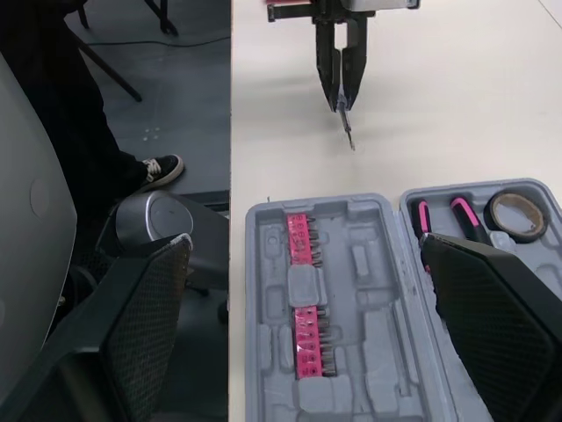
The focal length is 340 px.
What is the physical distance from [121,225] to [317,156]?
0.223m

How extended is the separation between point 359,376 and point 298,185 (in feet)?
0.553

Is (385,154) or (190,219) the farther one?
(190,219)

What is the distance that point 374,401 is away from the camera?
0.713 ft

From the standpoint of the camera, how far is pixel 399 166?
0.318 meters

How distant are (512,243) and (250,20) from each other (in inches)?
16.38

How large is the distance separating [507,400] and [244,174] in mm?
291

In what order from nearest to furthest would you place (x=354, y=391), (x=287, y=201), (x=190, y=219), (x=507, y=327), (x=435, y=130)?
(x=507, y=327), (x=354, y=391), (x=287, y=201), (x=435, y=130), (x=190, y=219)

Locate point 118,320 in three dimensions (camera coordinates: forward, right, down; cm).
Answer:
(6.0, -2.9, 1.8)

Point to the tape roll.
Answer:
(518, 216)

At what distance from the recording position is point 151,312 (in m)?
0.072

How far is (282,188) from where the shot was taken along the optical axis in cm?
32.1

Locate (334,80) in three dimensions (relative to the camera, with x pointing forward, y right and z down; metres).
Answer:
(0.311, 0.045, -0.124)

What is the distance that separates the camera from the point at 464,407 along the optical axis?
21.1 centimetres

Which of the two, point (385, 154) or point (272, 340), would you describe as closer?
point (272, 340)

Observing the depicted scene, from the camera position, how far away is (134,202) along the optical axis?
383mm

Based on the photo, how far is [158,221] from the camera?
37.9 cm

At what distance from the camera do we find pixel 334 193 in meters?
0.311
